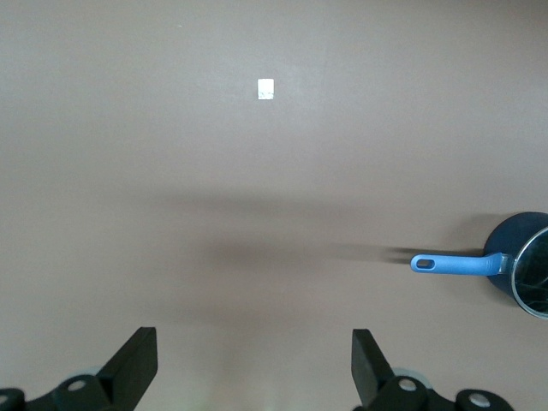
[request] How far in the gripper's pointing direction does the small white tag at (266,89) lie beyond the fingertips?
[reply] 38.9 centimeters.
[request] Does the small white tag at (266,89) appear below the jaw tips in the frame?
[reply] No.
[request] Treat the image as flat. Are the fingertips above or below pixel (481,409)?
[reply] Above.
